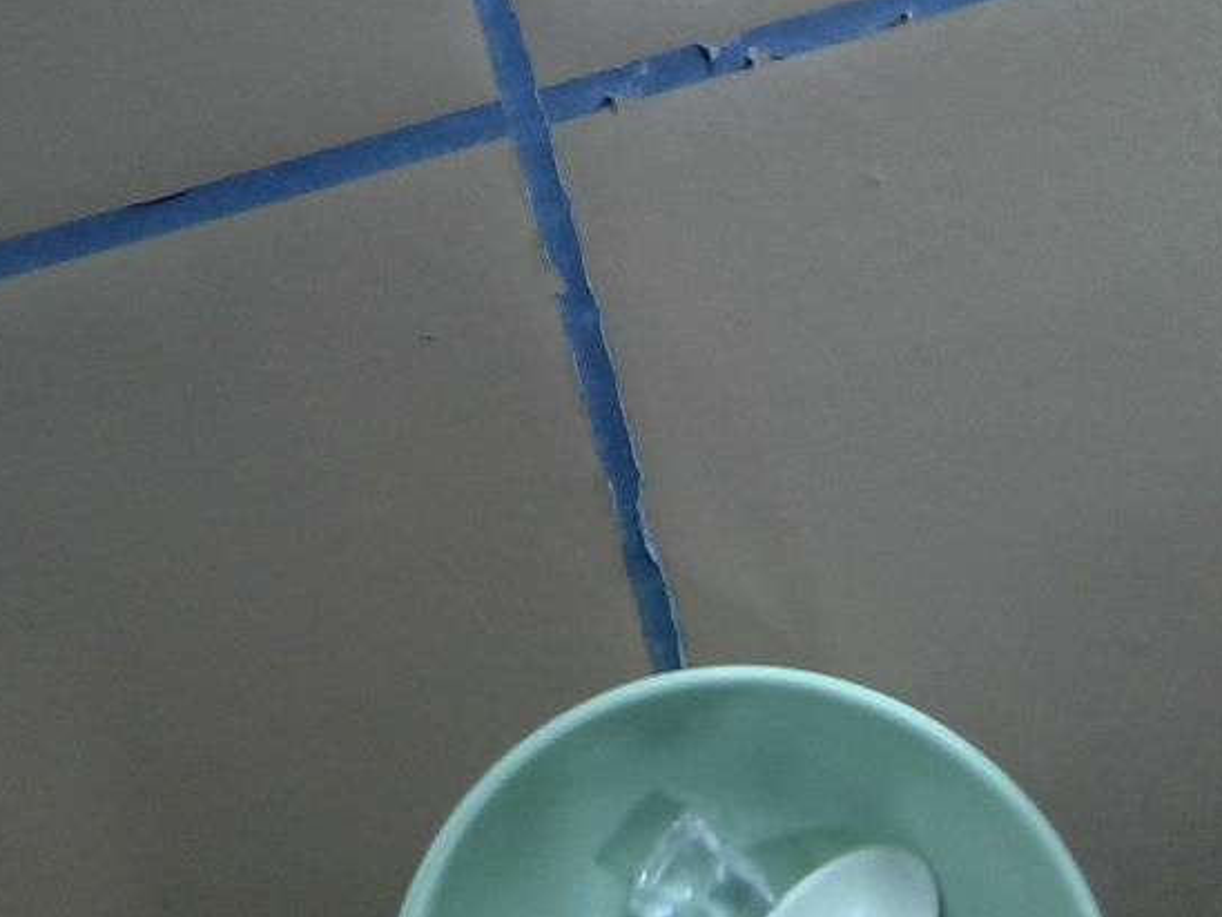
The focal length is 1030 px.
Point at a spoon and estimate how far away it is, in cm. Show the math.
Pixel: (866, 904)
Endpoints: (781, 900), (937, 900)
Size in pixels = 937 − 781 = 156 px
Real size ≈ 3.4 cm
Depth = focal length × real size ÷ size in pixels = 1030 × 3.4 ÷ 156 = 22.4 cm
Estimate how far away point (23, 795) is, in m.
0.251
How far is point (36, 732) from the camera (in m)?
0.253
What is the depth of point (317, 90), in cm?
26.6
